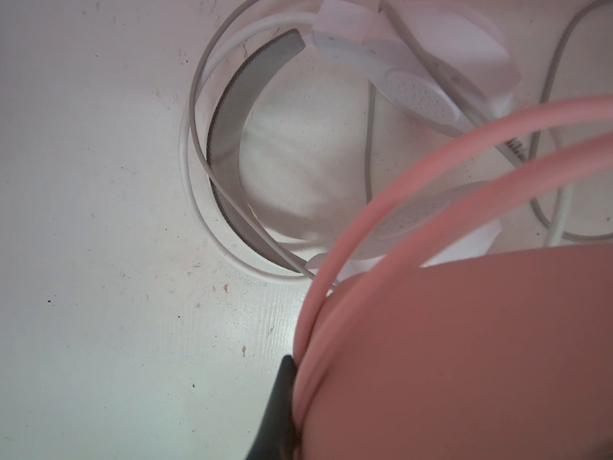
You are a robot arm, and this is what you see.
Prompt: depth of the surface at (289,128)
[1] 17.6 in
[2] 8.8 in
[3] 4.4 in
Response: 2

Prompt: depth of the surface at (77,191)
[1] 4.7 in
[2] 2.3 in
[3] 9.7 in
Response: 3

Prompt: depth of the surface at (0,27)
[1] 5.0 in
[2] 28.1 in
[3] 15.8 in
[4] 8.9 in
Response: 4

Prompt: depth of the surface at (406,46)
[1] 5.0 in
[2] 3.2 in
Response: 1

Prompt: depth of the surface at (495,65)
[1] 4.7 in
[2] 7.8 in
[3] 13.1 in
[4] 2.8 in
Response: 1

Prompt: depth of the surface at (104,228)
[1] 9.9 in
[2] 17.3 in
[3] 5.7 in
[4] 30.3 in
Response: 1

